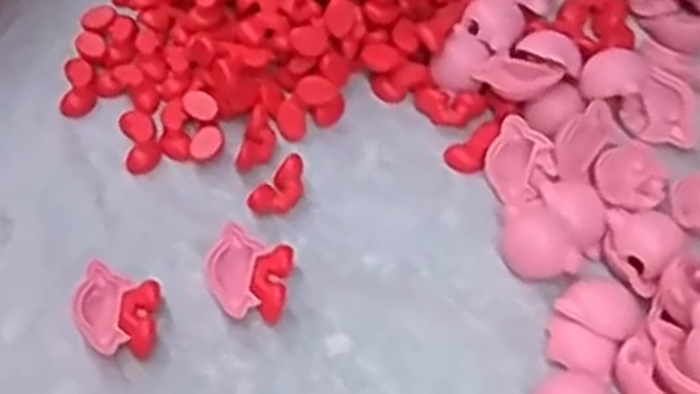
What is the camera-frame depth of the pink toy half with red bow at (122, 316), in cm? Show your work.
Edges: (102, 262), (102, 354)
Physical size parallel to the image plane ≈ 3.7 cm
Size in the image = 354 - 262 = 92 px
Focal length ≈ 970 px
Distance from the camera = focal length * physical size / size in the image = 970 * 3.7 / 92 = 39.0 cm
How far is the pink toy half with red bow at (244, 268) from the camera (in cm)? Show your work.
Edges: (206, 260), (287, 292)
Physical size parallel to the image plane ≈ 3.5 cm
Size in the image = sqrt((287 - 206)^2 + (292 - 260)^2) = 87 px
Distance from the camera = focal length * physical size / size in the image = 970 * 3.5 / 87 = 39.0 cm
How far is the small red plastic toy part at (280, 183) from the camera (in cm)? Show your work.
Edges: (302, 159), (252, 210)
Physical size parallel to the image plane ≈ 3.1 cm
Size in the image = sqrt((302 - 252)^2 + (210 - 159)^2) = 71 px
Distance from the camera = focal length * physical size / size in the image = 970 * 3.1 / 71 = 42.4 cm
